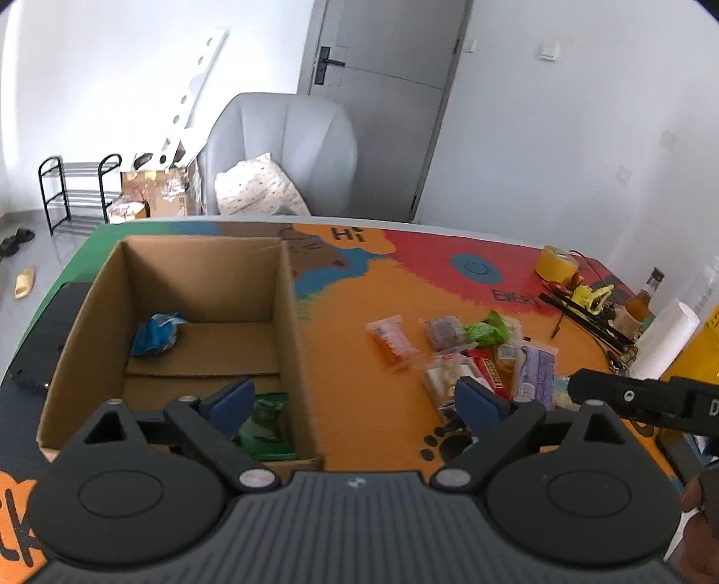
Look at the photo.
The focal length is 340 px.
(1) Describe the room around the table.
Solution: It is an indoor room with plain white walls, a closed grey door and a grey seat behind the table.
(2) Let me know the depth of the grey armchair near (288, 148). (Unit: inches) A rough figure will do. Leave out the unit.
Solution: 39
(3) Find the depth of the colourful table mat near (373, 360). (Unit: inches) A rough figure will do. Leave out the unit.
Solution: 13
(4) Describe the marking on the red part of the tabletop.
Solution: The red part has a blue smiley face printed on it.
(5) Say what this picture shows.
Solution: A two-armed robot faces a brightly printed table that holds an open cardboard box with a couple of packets in it, a pile of small packaged items, and some tape and tools off to the right.
